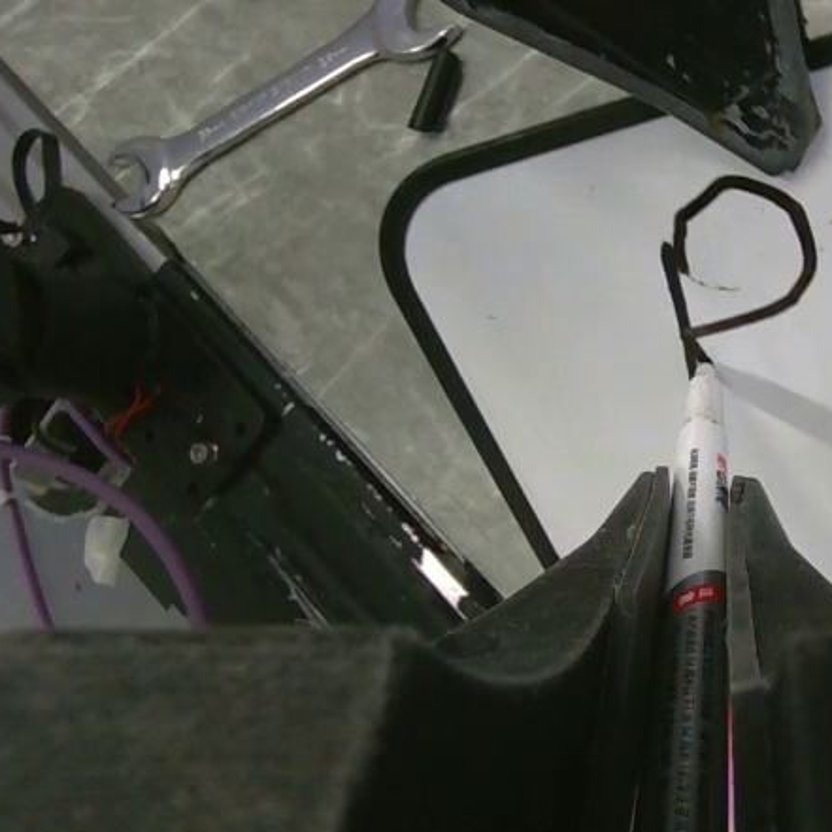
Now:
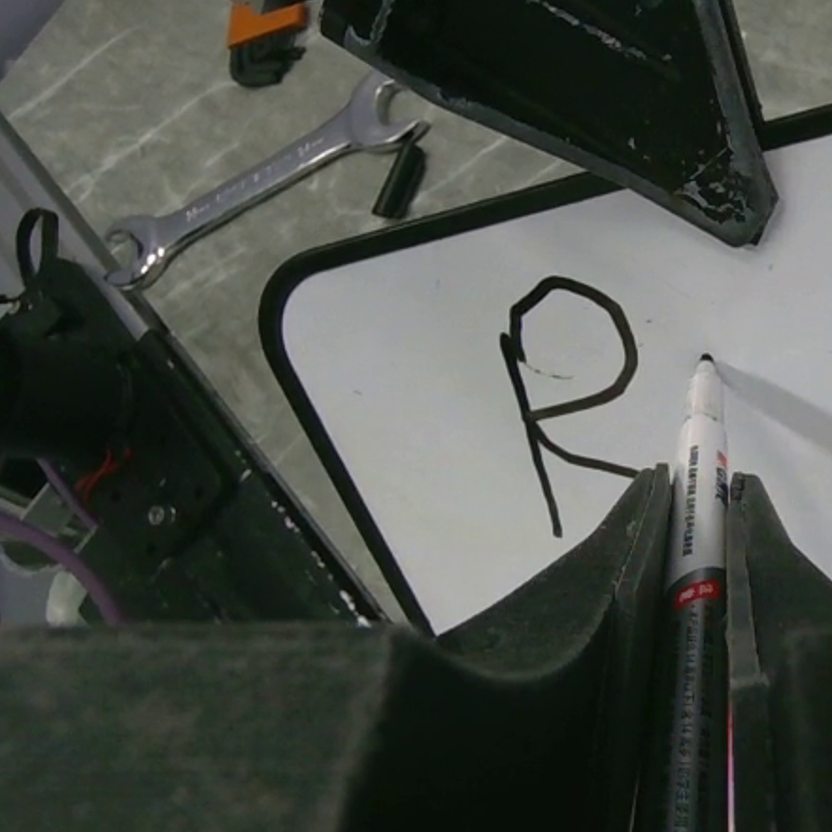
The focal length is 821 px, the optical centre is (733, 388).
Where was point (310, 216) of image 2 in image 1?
[337, 132]
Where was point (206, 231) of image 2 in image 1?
[221, 152]
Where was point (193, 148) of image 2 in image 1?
[198, 61]
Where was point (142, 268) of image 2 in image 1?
[153, 194]
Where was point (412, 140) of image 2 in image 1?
[446, 46]
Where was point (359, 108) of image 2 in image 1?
[385, 13]
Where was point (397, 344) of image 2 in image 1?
[542, 238]
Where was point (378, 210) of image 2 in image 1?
[414, 123]
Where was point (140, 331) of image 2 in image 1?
[157, 261]
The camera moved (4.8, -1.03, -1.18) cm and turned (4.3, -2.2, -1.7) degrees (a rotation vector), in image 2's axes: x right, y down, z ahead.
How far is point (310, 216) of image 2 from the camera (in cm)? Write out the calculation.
Same point in image 1: (337, 132)
Lens distortion: small
With the camera's turn undone = (337, 132) rotated by (-4.3, 2.2, 1.7) degrees = (389, 191)
Shift in x = 389 − 310 = 79 px
Pixels from centre = 389 − 733 = -344 px
Depth = (focal length × move right − pixels from centre × move ahead) ÷ shift = (821 × 4.8 − (-344) × (-1.18)) ÷ 79 = (3940.8 − 405.92) ÷ 79 = 3534.88 ÷ 79 = 44.7 cm
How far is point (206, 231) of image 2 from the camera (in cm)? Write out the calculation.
Same point in image 1: (221, 152)
Lens distortion: small
With the camera's turn undone = (221, 152) rotated by (-4.3, 2.2, 1.7) degrees = (279, 208)
Shift in x = 279 − 206 = 73 px
Pixels from centre = 279 − 733 = -454 px
Depth = (focal length × move right − pixels from centre × move ahead) ÷ shift = (821 × 4.8 − (-454) × (-1.18)) ÷ 73 = (3940.8 − 535.72) ÷ 73 = 3405.08 ÷ 73 = 46.6 cm
